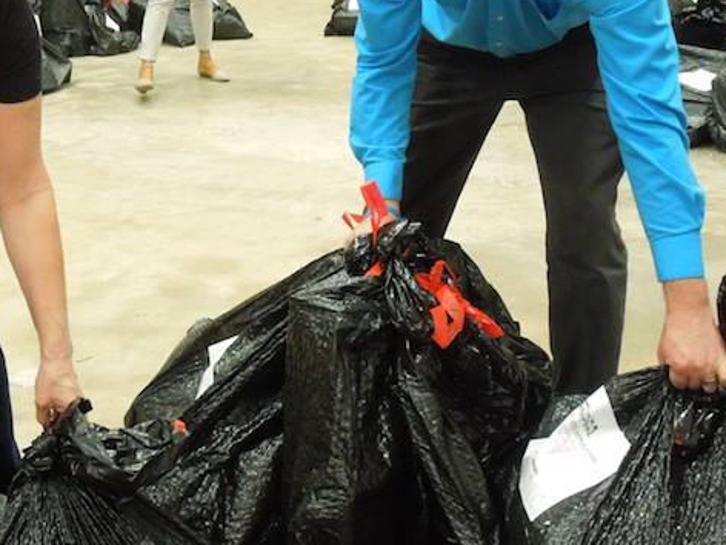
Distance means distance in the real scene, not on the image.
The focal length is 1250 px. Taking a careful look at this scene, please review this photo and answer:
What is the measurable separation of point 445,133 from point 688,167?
0.53m

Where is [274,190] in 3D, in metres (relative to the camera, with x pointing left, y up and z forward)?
(0.27, 0.25, 3.78)

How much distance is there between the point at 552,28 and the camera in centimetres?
185

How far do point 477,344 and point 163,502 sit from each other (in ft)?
1.51

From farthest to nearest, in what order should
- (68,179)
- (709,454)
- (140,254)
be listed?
1. (68,179)
2. (140,254)
3. (709,454)

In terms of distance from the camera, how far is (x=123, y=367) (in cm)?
251

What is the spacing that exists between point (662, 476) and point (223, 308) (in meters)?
1.52

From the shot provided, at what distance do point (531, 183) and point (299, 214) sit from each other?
2.51 feet

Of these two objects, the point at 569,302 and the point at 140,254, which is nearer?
the point at 569,302

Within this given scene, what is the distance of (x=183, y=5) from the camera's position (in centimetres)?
643

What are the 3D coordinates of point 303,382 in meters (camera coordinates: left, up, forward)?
(0.07, -0.13, 1.48)

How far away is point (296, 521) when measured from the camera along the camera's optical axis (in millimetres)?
1494

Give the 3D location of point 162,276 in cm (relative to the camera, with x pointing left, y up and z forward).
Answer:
(49, -1, 304)

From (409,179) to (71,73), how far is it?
12.5ft

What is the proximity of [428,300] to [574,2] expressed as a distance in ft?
1.73

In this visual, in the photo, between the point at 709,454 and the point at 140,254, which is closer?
the point at 709,454

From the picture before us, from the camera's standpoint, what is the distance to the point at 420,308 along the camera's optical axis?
1.46 meters

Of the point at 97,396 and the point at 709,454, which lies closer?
the point at 709,454

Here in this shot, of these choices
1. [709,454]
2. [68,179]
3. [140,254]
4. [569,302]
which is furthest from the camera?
[68,179]

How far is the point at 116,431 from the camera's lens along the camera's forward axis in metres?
1.39

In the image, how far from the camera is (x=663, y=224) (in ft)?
5.08

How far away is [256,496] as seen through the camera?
160 centimetres

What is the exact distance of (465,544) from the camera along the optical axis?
1.47 meters
